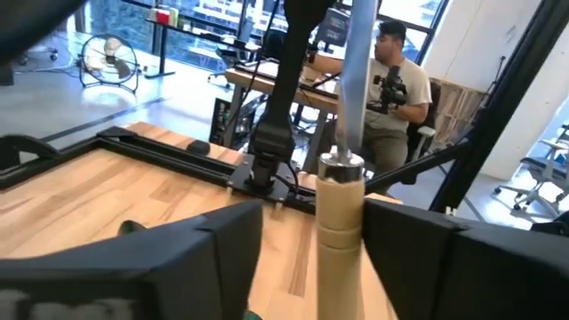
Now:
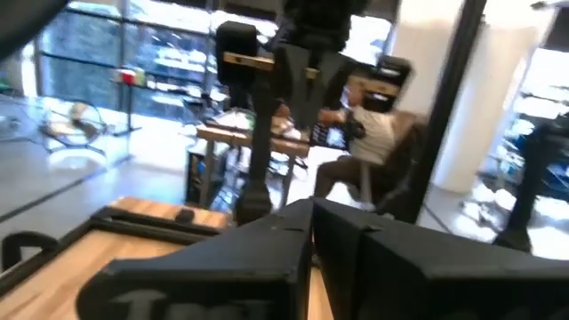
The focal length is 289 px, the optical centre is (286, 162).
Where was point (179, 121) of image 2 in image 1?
[212, 71]
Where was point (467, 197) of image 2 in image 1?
[505, 183]
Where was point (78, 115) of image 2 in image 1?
[112, 51]
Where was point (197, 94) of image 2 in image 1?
[231, 41]
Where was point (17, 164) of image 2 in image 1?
[54, 94]
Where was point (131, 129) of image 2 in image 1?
[163, 73]
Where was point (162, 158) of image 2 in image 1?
[191, 105]
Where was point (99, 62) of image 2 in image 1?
[137, 2]
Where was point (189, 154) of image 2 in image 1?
[217, 100]
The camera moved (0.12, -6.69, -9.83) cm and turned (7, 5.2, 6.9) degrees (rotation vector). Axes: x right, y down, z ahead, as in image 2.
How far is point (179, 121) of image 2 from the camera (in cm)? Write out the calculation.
Same point in image 1: (212, 71)
Lens distortion: small
With the camera's turn undone = (212, 71) rotated by (-7, -5.2, -6.9) degrees = (178, 117)
Disparity in y = 117 - 121 = -4 px, too small to triangulate
Depth: about 467.0 cm
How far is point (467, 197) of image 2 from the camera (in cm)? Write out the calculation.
Same point in image 1: (505, 183)
Lens distortion: small
With the camera's turn undone = (505, 183) rotated by (-7, -5.2, -6.9) degrees = (471, 193)
Disparity in x = 471 - 467 = 4 px, too small to triangulate
Depth: about 404.3 cm
